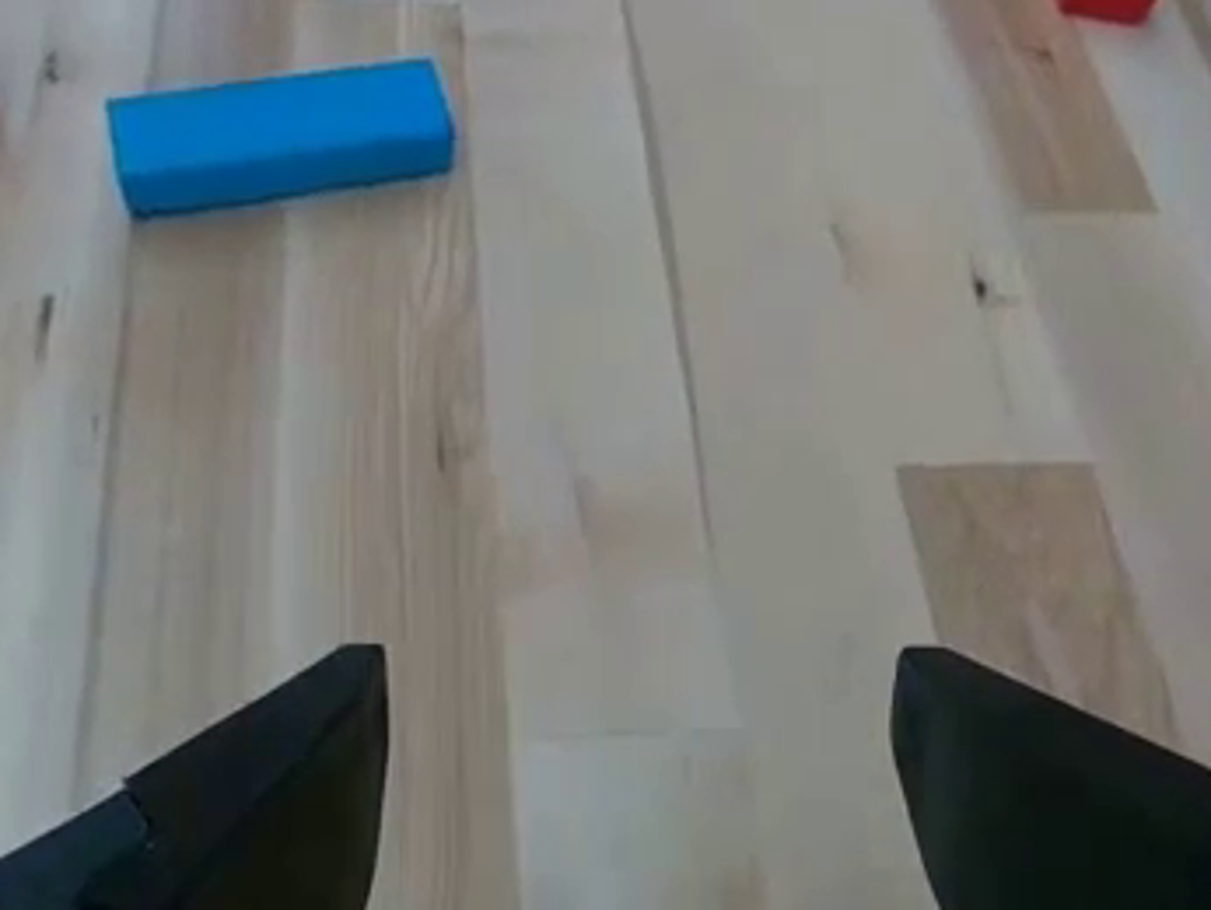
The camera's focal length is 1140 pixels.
teleop here, will the blue block fit between the pads at 6 cm open?
Answer: yes
How long is the blue block in reality in centimetres? Answer in a sentence.
Answer: I make the blue block about 7.5 cm.
